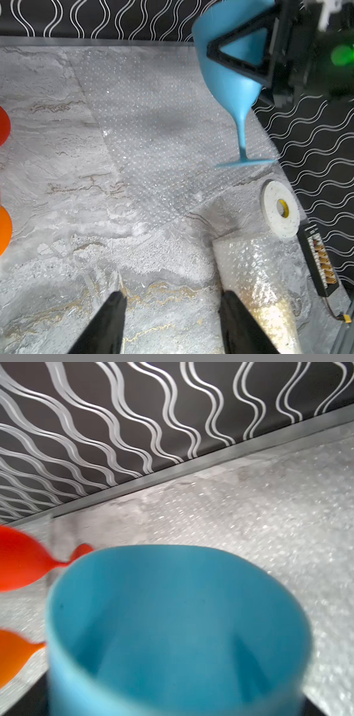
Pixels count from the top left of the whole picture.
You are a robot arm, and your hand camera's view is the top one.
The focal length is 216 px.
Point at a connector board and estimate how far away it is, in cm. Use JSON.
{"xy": [320, 265], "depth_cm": 49.4}
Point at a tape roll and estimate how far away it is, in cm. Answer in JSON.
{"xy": [280, 209], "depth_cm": 50.3}
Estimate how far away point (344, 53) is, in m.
0.188
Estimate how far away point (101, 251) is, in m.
0.290
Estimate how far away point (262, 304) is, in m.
0.301
